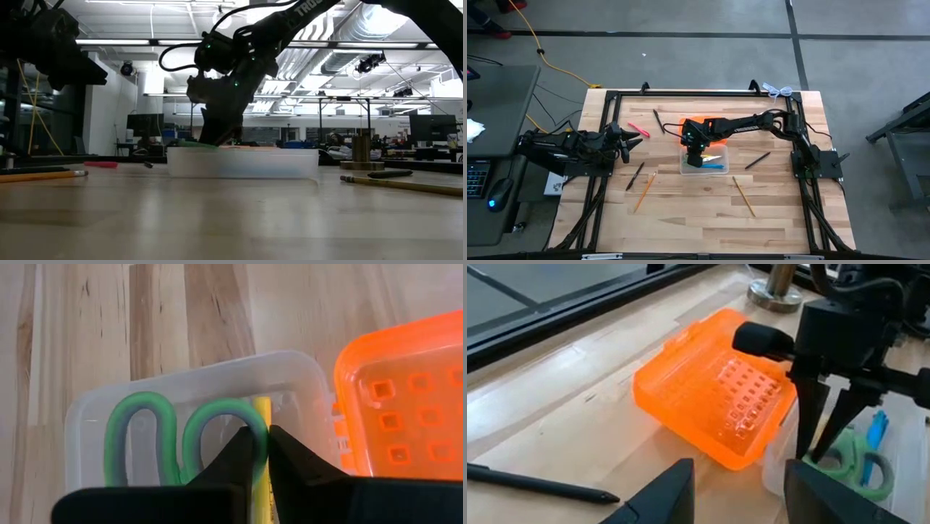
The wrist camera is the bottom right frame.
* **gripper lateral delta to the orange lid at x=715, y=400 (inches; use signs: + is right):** -0.3
